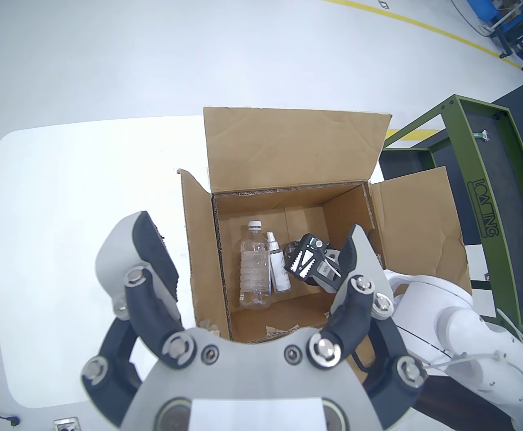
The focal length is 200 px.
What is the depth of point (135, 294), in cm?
7.0
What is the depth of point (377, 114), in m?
0.307
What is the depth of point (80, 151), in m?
0.415
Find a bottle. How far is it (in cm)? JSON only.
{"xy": [255, 247], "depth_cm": 41.6}
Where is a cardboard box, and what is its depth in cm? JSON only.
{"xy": [296, 171], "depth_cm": 32.4}
